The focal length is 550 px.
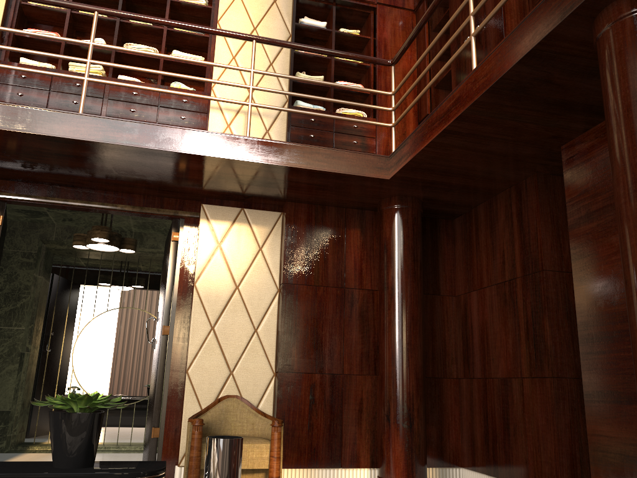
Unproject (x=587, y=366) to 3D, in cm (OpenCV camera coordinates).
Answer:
(117, 55, 239)

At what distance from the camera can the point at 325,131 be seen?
444 cm

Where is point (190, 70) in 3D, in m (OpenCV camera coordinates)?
(-1.04, -1.36, 4.45)

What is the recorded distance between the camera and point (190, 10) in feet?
15.0

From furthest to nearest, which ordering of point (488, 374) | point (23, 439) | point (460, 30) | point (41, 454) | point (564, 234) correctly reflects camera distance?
1. point (23, 439)
2. point (41, 454)
3. point (488, 374)
4. point (564, 234)
5. point (460, 30)

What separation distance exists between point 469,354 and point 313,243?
1368mm

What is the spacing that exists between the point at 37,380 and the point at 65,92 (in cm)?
275

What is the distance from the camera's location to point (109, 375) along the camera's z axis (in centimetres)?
530

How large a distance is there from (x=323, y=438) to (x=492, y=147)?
216cm

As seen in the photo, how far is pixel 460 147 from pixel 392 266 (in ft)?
3.35

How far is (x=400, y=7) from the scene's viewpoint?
16.2 feet

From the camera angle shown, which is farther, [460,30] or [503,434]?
[503,434]

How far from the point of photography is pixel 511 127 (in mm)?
2823

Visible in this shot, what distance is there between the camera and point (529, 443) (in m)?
3.20

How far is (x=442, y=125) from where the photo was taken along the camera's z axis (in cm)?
289

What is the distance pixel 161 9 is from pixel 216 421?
3.31 m

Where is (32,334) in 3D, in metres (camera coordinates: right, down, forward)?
(-2.62, 0.87, 5.05)

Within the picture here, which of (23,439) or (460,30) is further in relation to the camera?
(23,439)

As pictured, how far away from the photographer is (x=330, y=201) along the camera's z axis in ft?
13.2

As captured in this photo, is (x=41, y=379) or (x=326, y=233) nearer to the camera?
(x=326, y=233)

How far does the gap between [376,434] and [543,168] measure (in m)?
2.06

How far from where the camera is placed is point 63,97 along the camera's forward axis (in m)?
3.96

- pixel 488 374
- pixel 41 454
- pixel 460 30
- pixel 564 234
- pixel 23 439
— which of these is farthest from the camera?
pixel 23 439
